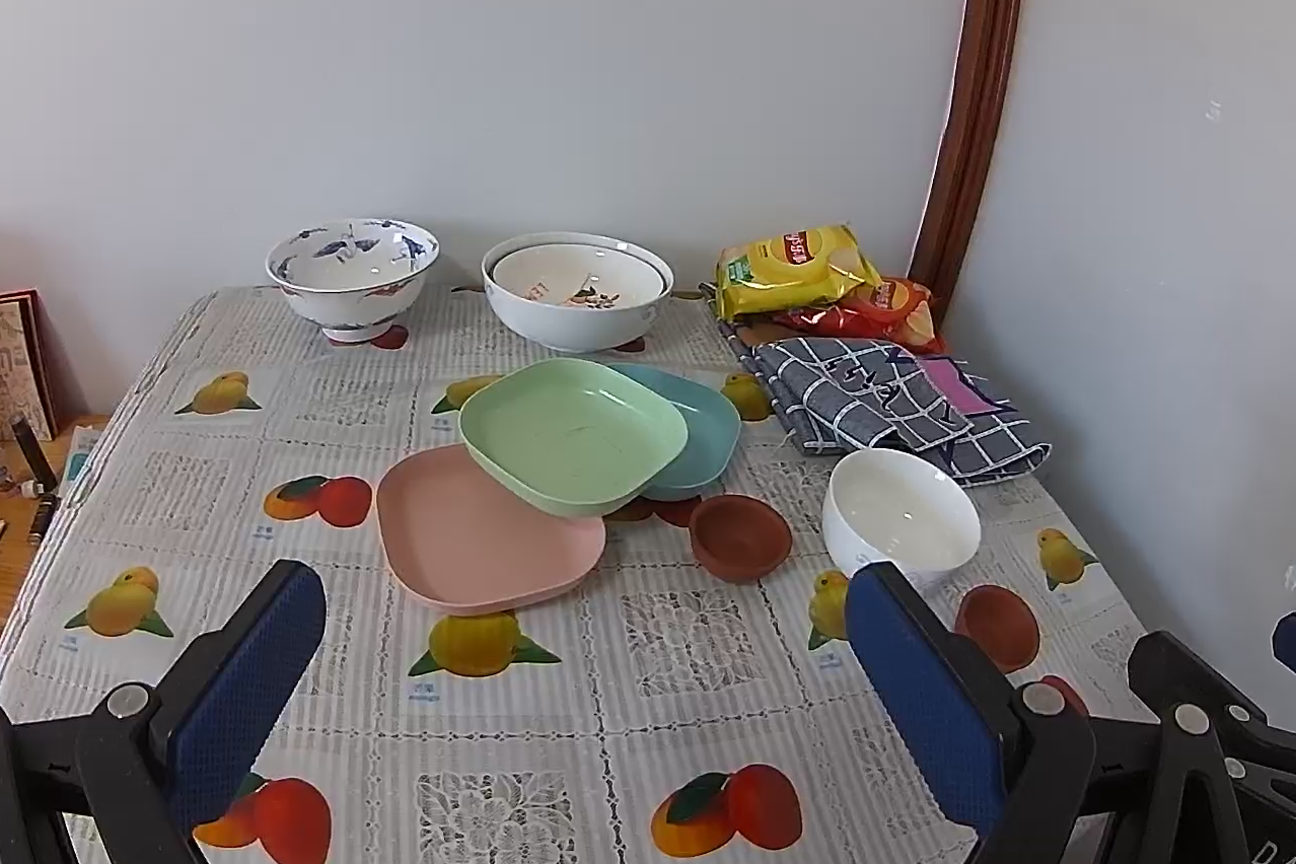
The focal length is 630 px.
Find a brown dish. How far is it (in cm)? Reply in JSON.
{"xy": [740, 538], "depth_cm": 41.6}
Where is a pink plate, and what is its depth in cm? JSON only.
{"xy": [477, 547], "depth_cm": 40.0}
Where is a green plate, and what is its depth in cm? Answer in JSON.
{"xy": [573, 430], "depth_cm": 46.4}
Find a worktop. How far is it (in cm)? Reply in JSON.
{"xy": [497, 820], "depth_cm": 25.5}
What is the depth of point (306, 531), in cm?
39.8
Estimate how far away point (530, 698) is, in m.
0.319
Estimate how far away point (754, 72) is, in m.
0.649
